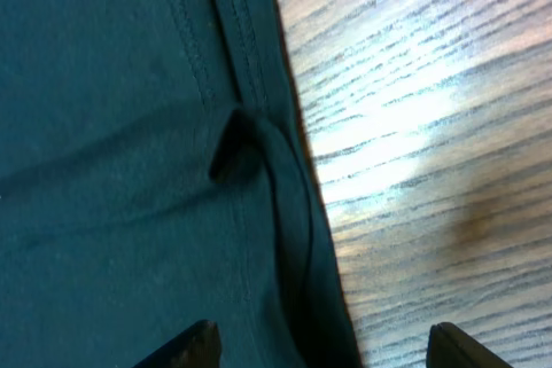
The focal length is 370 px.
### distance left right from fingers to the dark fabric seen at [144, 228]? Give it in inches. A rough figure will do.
Roughly 3 inches left.

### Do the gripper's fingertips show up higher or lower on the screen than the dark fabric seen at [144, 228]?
The gripper's fingertips are lower in the picture.

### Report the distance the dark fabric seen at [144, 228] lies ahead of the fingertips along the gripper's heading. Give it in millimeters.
Around 73 millimeters forward.

